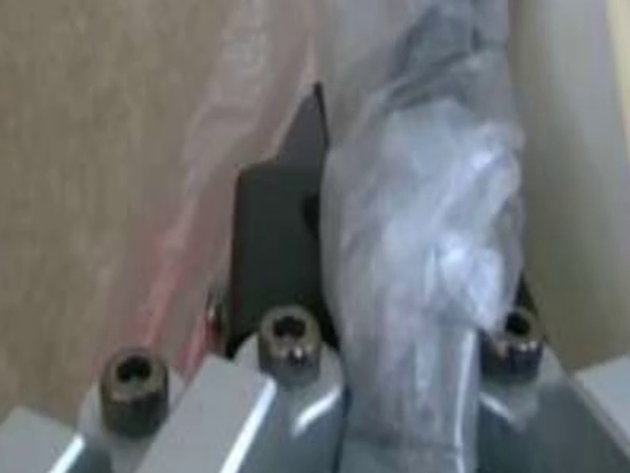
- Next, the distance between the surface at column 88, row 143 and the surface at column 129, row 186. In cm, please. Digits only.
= 4.1
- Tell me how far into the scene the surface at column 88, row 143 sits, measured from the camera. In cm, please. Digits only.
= 59.1
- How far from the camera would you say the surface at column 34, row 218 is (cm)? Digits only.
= 55.0
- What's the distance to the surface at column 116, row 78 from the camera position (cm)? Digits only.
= 62.4
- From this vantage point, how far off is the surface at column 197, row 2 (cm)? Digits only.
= 68.8
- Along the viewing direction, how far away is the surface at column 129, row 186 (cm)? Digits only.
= 59.2
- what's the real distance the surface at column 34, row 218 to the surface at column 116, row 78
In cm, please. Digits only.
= 12.1
